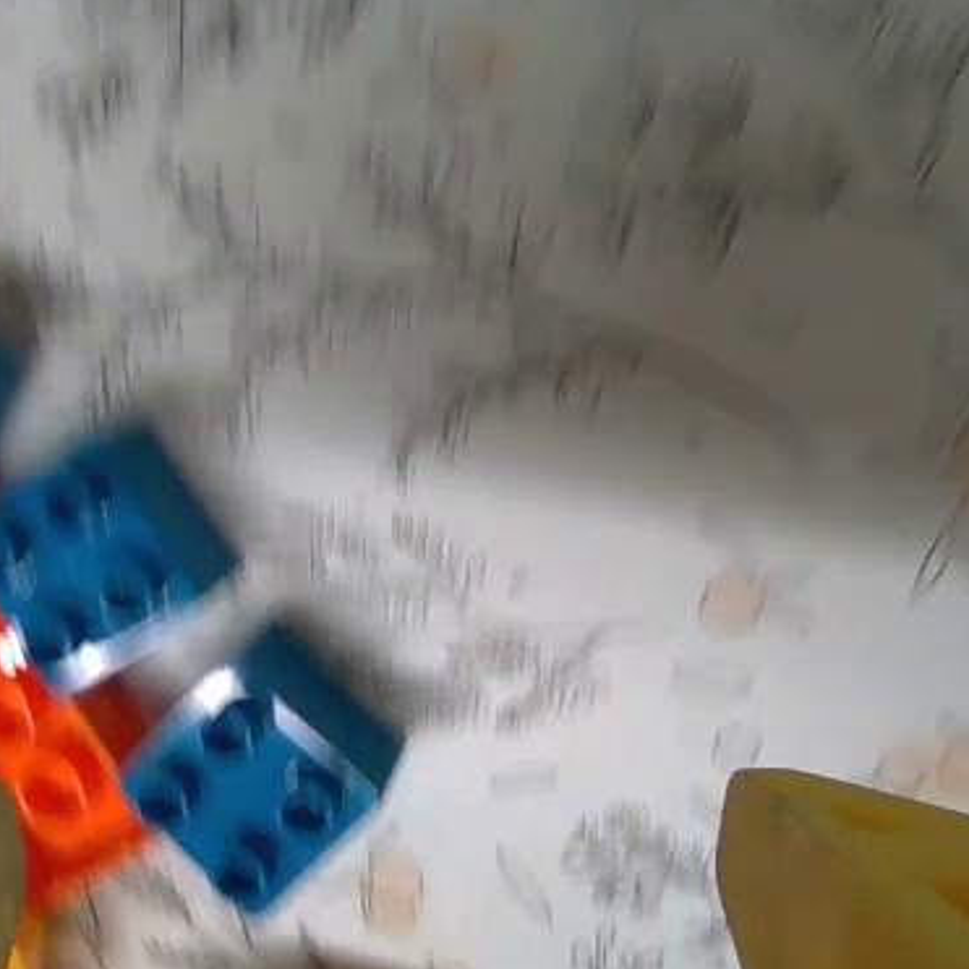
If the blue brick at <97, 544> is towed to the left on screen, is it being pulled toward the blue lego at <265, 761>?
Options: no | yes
no
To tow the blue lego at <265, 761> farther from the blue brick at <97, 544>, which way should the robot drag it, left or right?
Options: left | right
right
